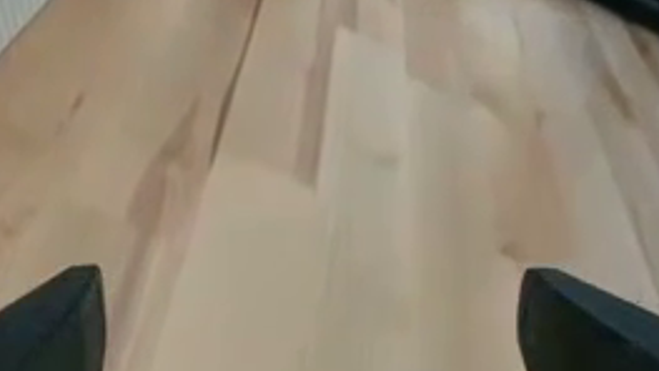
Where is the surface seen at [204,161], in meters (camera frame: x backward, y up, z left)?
(-0.283, 0.008, 0.045)

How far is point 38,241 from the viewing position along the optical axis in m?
0.224

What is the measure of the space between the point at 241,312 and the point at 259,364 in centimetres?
1.8

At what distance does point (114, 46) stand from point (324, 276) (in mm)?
122

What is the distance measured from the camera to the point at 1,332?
82 millimetres

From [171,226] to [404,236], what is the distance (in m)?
0.096

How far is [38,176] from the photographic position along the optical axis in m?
0.240

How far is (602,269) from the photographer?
377 mm

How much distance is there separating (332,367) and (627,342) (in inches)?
6.61

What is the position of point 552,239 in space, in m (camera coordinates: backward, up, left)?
(-0.372, -0.024, -0.097)

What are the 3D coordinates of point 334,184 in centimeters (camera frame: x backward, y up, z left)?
(-31.2, 0.1, -0.1)

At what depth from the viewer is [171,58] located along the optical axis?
326 mm

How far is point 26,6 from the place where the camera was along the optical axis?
0.935 feet

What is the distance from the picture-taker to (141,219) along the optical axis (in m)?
0.248

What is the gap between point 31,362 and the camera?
0.249 feet

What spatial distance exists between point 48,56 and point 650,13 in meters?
0.651

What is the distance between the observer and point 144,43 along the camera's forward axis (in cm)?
32.2
